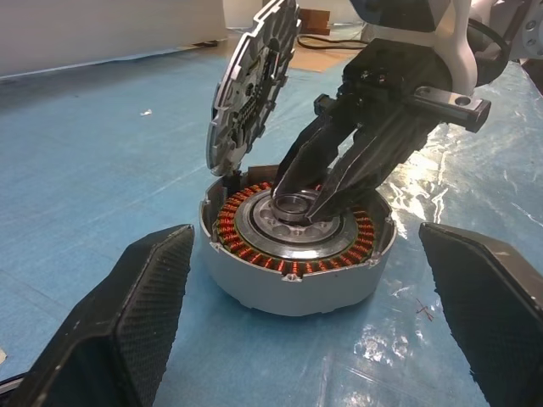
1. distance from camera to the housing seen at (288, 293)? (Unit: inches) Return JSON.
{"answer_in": 5.1}
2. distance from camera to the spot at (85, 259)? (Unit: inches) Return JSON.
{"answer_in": 6.7}
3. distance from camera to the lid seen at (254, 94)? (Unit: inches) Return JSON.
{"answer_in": 6.5}
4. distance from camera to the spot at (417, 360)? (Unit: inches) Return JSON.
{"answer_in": 5.0}
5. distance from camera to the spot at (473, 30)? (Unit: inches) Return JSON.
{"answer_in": 7.0}
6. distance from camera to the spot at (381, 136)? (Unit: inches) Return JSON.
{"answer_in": 6.2}
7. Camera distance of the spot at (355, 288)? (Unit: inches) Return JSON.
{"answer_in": 5.5}
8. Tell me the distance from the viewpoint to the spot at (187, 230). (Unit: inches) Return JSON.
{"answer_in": 3.8}
